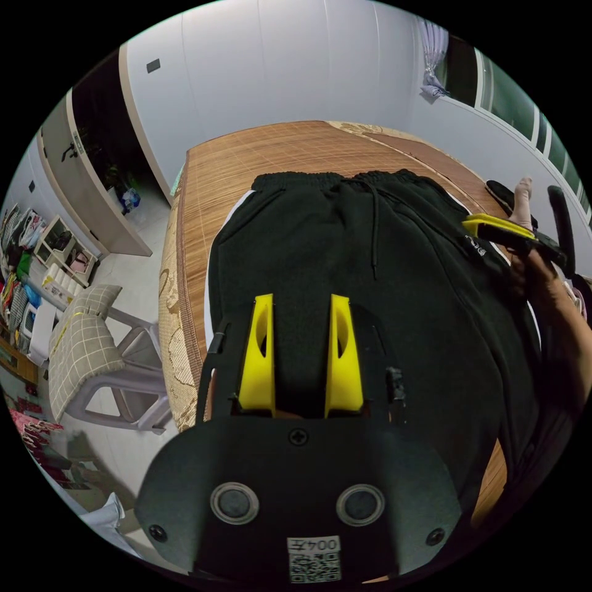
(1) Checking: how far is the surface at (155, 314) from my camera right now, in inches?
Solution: I'd say 37.5 in.
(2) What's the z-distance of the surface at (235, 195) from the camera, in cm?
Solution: It's roughly 33.1 cm from the lens.
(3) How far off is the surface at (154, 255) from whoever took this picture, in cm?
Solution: About 120.3 cm.
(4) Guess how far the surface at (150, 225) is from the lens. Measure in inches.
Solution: I'd say 54.8 in.
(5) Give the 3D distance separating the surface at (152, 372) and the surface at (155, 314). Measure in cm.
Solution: About 66.2 cm, straight-line.
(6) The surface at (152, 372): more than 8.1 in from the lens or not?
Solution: Yes.
